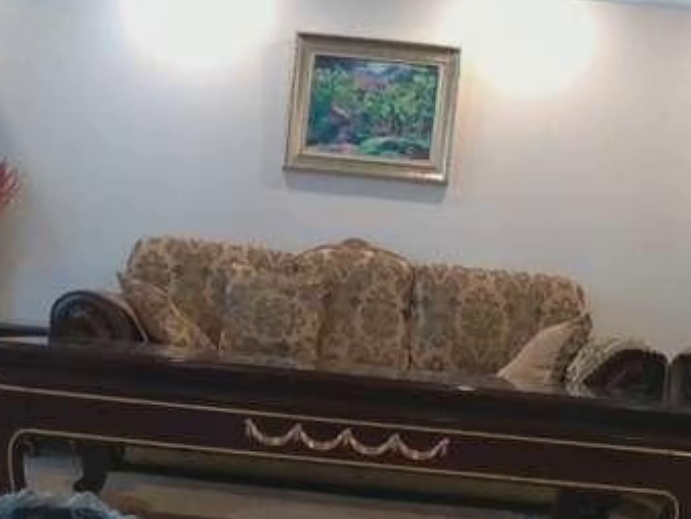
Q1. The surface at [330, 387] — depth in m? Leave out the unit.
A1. 1.77

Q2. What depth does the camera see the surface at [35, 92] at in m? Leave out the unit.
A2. 3.95

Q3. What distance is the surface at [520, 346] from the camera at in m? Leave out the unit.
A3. 3.57

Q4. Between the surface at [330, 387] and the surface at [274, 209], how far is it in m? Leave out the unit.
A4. 2.26

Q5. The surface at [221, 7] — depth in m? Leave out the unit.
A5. 4.03

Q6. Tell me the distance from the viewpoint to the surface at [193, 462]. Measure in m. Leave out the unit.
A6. 2.81

